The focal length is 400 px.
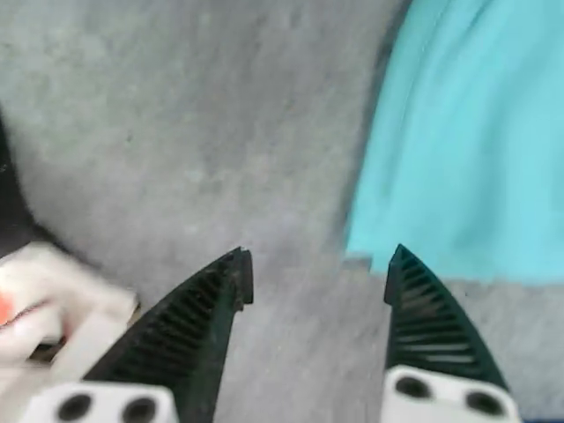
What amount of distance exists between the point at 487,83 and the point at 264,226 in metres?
0.105

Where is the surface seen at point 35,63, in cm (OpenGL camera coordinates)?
(-9.0, 5.4, -15.0)

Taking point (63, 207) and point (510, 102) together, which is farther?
point (63, 207)

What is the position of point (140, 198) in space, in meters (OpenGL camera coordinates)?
(-0.060, 0.003, -0.176)

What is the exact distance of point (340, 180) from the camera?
170 millimetres

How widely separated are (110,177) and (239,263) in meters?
0.080

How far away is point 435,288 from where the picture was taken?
4.21 inches

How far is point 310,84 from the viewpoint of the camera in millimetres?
152

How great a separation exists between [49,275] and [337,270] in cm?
13.0

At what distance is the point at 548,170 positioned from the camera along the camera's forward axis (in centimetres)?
16.5

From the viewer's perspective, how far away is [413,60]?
0.147 metres

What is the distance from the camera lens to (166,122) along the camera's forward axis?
6.29 inches

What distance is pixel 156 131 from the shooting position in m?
0.161

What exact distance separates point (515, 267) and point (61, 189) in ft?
0.683

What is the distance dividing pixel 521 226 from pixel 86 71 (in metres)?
0.191

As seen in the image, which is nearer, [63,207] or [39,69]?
[39,69]

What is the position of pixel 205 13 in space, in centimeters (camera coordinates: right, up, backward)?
(-2.5, 6.8, -14.1)

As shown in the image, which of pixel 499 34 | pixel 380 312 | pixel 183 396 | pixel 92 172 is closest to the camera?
pixel 183 396

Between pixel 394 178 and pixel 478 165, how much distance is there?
34 mm

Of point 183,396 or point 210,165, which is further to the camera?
point 210,165

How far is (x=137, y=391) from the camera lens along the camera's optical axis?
75 mm

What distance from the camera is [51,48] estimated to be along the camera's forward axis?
0.483 ft

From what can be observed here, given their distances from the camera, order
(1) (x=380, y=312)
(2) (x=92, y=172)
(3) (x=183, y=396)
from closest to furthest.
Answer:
(3) (x=183, y=396)
(2) (x=92, y=172)
(1) (x=380, y=312)
